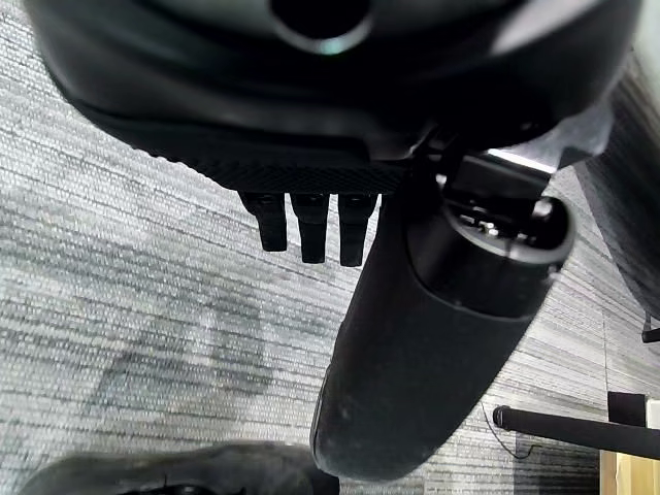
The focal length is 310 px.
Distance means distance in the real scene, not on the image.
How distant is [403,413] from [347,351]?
0.72 inches

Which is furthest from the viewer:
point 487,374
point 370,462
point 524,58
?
point 370,462

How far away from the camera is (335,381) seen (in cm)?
8.0

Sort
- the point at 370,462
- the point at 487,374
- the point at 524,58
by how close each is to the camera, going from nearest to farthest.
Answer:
the point at 524,58 → the point at 487,374 → the point at 370,462

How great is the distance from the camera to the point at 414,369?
62 mm

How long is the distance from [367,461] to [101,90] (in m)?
0.10

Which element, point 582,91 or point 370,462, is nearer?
point 582,91

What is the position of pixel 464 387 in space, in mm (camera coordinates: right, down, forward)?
(24, 26, 63)

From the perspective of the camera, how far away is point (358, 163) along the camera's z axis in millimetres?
63

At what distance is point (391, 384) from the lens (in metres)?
0.07

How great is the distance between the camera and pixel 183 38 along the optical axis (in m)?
0.04

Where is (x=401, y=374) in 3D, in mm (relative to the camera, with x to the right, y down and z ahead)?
(12, 23, 64)

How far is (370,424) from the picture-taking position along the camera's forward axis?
7.6 cm

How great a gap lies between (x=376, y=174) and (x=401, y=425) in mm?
57

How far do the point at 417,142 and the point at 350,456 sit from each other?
80 millimetres

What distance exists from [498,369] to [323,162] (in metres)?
0.05

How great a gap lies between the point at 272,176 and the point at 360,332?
0.140 ft

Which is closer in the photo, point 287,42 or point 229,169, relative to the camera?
point 287,42

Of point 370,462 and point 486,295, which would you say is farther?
point 370,462

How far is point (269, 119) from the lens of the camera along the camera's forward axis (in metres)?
0.05

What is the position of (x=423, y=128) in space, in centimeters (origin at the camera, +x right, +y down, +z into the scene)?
(1.3, -2.2, 5.2)

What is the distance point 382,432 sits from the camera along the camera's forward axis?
76mm

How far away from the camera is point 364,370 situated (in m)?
0.07
